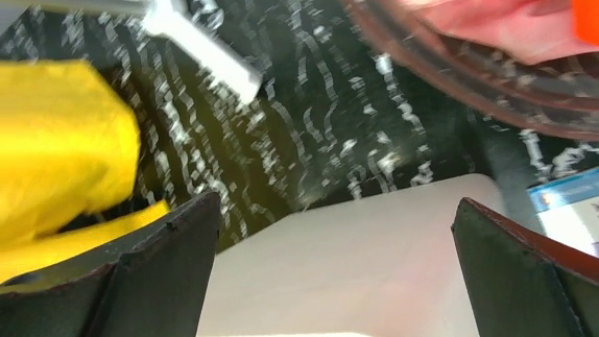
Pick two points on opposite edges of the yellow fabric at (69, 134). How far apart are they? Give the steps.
Physical span ≈ 22.5 cm
Edges: (69, 62), (69, 220)
Span in pixels = 220 - 62 = 158 px
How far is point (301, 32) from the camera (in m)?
0.465
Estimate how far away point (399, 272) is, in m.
0.213
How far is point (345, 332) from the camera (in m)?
0.164
